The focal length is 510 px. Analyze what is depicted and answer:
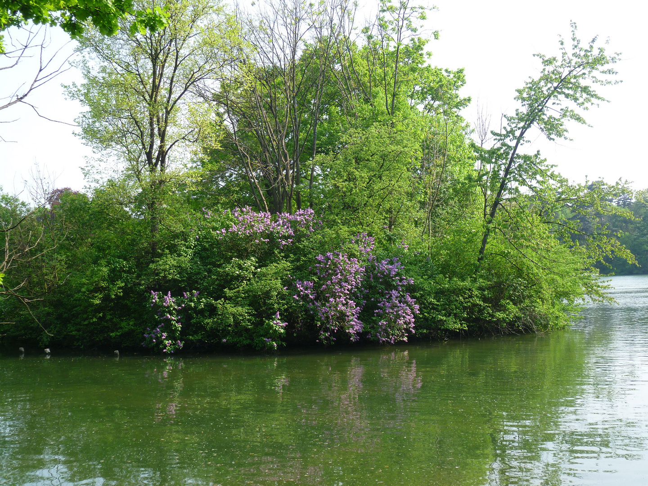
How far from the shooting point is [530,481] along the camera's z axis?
5.53 metres

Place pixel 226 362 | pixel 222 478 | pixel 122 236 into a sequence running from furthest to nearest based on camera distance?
pixel 122 236, pixel 226 362, pixel 222 478

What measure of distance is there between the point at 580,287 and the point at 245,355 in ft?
41.4

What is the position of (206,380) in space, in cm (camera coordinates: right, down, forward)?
(-267, 311, 1166)

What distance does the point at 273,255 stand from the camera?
1683 centimetres

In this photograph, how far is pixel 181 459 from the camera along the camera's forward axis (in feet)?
21.1

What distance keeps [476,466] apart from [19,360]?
47.5 feet

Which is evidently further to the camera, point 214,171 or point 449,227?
point 214,171

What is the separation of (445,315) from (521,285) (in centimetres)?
327

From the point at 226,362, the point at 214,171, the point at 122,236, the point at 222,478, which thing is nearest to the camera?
the point at 222,478

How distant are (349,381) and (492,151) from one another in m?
11.0

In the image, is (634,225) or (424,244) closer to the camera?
(424,244)

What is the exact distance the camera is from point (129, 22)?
57.5ft

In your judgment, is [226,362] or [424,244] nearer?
[226,362]

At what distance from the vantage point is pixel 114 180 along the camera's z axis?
17.9 m

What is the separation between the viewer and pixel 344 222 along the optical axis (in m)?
18.9

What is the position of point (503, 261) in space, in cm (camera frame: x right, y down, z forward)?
(652, 68, 1870)

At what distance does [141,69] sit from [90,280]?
8370 millimetres

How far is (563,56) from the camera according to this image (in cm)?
1759

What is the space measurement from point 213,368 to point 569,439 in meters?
8.89

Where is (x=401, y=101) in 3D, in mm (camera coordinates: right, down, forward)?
(3981, -7281, 26375)

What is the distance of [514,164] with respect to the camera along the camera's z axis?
18281 mm

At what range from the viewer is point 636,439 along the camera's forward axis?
267 inches
